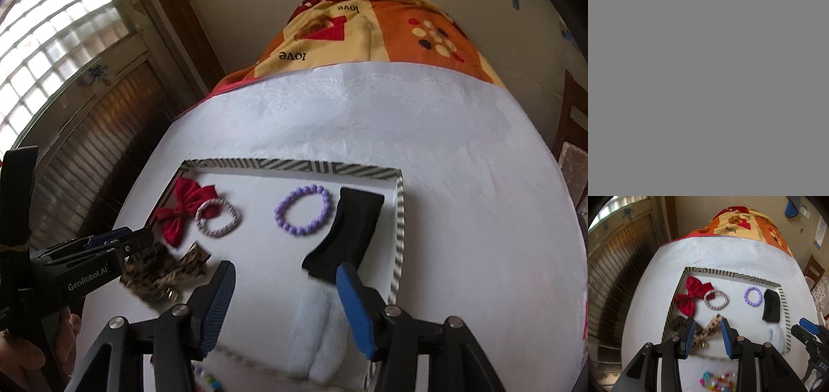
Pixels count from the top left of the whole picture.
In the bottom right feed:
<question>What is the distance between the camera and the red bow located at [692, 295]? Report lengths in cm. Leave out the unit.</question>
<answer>23</answer>
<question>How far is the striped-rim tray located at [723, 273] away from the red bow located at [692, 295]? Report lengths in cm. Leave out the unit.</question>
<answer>11</answer>
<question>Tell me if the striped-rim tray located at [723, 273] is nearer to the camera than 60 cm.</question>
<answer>yes</answer>
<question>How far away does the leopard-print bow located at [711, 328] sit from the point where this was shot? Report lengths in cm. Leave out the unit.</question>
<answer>19</answer>
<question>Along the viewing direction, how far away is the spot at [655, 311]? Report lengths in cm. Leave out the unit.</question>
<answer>22</answer>
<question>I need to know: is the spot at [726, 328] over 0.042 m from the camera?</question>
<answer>yes</answer>
